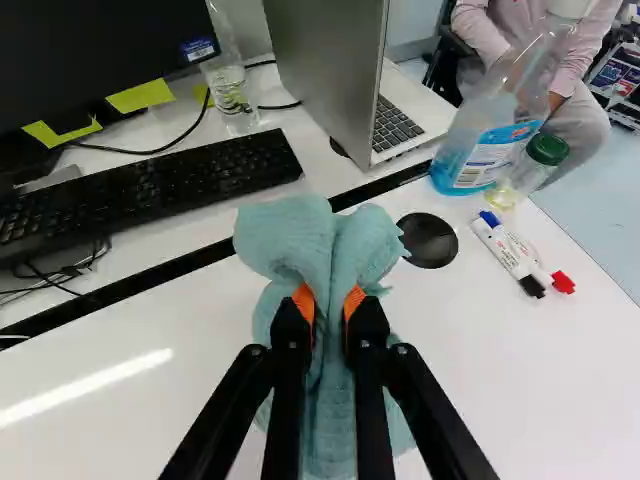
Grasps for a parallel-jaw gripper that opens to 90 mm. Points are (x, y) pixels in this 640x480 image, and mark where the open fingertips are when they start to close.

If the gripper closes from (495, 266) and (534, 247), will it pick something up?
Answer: Yes

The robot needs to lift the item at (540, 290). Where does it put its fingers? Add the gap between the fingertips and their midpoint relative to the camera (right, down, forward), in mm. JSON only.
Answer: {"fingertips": [[494, 270], [530, 239]], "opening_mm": 79, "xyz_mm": [246, 6, 317]}

